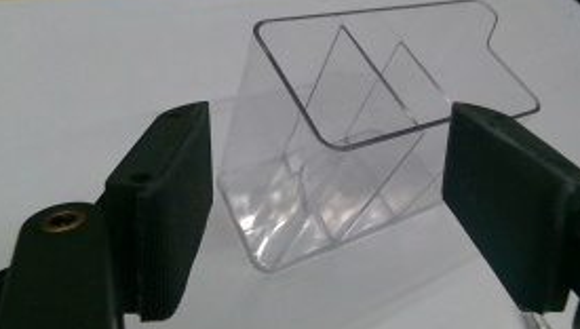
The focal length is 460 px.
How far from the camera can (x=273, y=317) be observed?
7.91 inches

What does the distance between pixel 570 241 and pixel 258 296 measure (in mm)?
150

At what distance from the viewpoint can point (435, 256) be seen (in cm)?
24.1

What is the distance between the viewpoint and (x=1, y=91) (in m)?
0.234

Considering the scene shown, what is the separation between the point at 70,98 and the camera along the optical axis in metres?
0.241

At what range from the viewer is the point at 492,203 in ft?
0.292

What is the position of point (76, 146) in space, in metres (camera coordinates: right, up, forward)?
(-0.105, 0.009, 0.226)

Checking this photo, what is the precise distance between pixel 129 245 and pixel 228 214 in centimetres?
15.1

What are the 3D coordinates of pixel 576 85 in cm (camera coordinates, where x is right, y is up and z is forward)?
(24.2, 6.7, 37.6)

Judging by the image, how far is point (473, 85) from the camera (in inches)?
8.79

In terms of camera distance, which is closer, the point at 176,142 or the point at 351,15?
the point at 176,142

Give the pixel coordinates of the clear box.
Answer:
[359, 133]

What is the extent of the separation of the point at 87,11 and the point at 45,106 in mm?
82

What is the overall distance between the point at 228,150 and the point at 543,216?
0.527 ft

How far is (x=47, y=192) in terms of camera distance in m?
0.210

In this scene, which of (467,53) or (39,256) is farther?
(467,53)

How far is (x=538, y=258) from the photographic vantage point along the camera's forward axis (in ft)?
0.254

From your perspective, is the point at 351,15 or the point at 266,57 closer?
the point at 266,57
